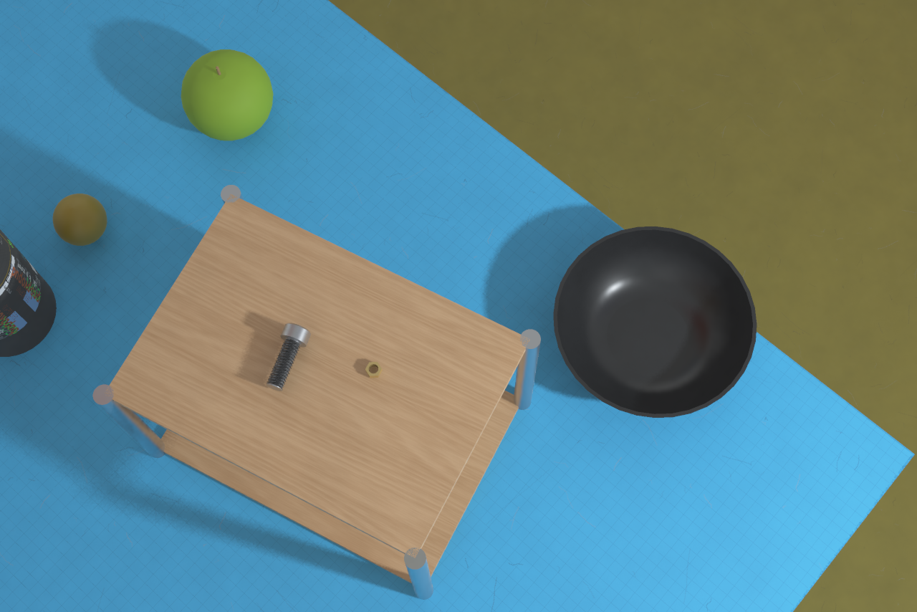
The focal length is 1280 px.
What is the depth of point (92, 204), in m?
1.03
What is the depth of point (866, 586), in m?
1.62
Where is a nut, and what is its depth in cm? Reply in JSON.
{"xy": [372, 365], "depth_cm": 85.4}
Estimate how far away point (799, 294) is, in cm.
175.5
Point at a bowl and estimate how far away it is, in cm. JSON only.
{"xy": [655, 322], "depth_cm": 102.6}
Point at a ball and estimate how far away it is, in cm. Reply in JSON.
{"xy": [79, 219], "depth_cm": 102.3}
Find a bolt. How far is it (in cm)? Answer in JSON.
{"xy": [287, 354], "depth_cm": 84.5}
